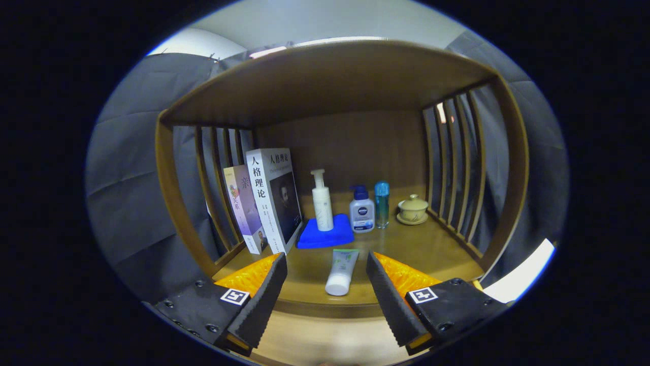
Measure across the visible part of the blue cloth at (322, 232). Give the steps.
Actual size ≈ 12.8 cm
Opposite edges: (300, 236), (351, 227)
Size in pixels = √((351 - 300)² + (236 - 227)²) = 52 px
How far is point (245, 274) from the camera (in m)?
0.10
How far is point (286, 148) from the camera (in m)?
0.42
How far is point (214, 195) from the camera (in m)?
0.31
